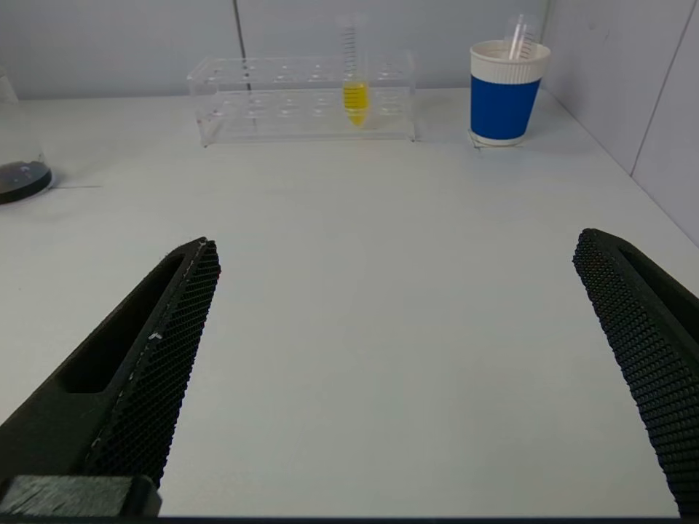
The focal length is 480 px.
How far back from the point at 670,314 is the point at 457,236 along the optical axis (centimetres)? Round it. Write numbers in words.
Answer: twenty-eight centimetres
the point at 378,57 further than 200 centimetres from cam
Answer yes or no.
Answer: no
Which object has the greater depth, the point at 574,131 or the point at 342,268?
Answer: the point at 574,131
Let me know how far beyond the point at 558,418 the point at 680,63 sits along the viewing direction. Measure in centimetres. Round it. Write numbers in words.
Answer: thirteen centimetres
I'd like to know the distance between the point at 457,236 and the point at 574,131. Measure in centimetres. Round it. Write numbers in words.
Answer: twenty-six centimetres
